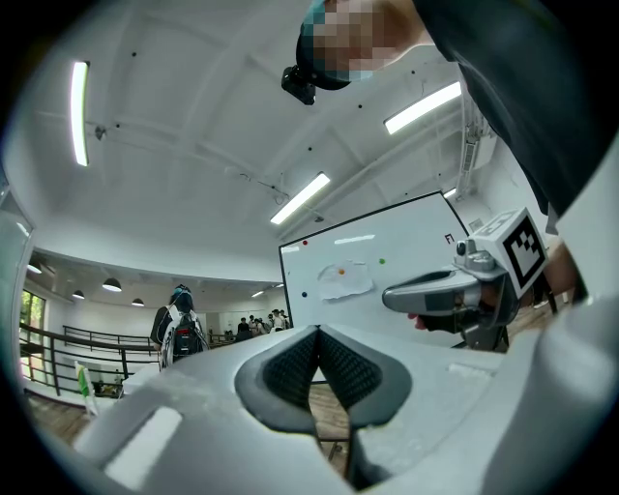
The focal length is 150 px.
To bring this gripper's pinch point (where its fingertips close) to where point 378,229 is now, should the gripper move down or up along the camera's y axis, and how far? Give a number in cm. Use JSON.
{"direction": "up", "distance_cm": 17.3}

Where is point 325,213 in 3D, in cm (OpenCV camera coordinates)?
(29.5, -91.7, 366.2)

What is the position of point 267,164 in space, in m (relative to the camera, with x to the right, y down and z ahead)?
(-0.835, -1.514, 2.344)

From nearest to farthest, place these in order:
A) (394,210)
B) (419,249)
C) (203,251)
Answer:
(419,249), (394,210), (203,251)

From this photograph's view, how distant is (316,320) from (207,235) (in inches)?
118.90

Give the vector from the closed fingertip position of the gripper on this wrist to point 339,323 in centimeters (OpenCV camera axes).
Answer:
(13.5, 35.9, 63.9)

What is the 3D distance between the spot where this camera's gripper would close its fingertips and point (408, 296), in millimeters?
95

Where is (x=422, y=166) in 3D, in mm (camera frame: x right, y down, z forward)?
(2441, -1861, 2594)

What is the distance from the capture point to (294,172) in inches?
101.87

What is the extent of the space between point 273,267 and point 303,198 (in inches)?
93.25

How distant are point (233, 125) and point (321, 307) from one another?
2611 mm

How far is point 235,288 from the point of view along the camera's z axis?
512.5 centimetres

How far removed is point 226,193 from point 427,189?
15.950 feet

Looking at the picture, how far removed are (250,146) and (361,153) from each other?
1.997m

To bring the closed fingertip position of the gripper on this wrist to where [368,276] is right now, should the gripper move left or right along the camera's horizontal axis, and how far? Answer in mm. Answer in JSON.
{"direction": "right", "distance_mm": 300}

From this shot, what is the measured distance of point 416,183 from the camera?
3.047 metres

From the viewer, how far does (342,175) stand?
285.3 cm

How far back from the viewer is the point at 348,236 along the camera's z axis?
2.979ft

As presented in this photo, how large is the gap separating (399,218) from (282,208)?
1.799m

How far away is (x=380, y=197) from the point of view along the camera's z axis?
3429 mm

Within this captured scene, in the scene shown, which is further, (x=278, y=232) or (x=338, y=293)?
(x=278, y=232)

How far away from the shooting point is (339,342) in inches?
3.01

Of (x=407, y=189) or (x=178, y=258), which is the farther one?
(x=407, y=189)

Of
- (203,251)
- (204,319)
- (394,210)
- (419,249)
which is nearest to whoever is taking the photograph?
(419,249)

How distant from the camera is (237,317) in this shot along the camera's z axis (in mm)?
4864

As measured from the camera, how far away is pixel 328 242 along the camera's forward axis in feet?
3.081
